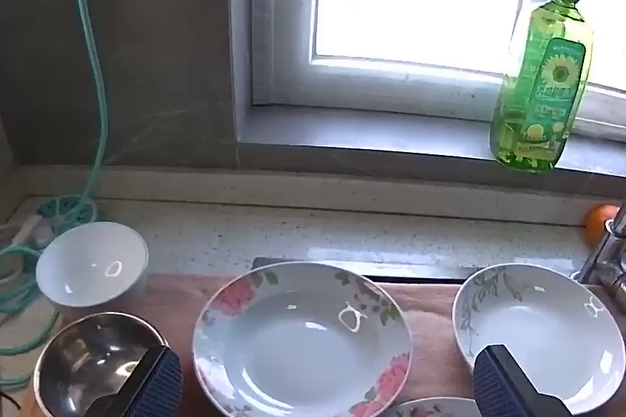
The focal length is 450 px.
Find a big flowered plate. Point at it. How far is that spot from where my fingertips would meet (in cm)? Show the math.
Where the fingertips would meet: at (327, 346), depth: about 13.1 cm
Big flowered plate: at (301, 349), depth: about 38.4 cm
Forward = object depth - fingertip depth = 38.4 - 13.1 = 25.3 cm
Right of the fingertips: about -2.3 cm
Down from the fingertips: about 7.0 cm
Distance = sqrt(forward^2 + right^2 + down^2) = sqrt(25.3^2 + (-2.3)^2 + 7.0^2) = 26.4 cm
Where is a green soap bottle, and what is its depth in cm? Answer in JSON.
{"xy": [539, 96], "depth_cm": 46.5}
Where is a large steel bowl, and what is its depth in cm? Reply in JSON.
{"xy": [96, 352], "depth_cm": 32.7}
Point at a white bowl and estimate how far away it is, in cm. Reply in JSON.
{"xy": [92, 266], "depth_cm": 40.2}
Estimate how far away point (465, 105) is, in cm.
62.5
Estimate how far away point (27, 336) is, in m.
0.400
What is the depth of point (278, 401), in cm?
34.0
